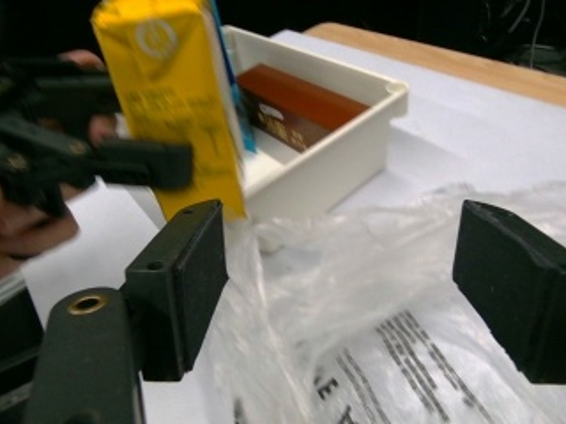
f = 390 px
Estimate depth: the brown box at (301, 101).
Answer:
38.0cm
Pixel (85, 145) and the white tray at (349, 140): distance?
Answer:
19.3cm
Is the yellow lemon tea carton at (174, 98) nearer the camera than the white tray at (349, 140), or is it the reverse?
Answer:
The yellow lemon tea carton
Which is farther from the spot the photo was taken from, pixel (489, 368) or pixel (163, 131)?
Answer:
Pixel (489, 368)
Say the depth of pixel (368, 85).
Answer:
34.8cm
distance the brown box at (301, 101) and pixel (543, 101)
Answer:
26.2cm
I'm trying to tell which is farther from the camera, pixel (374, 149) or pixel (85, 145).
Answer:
Pixel (374, 149)
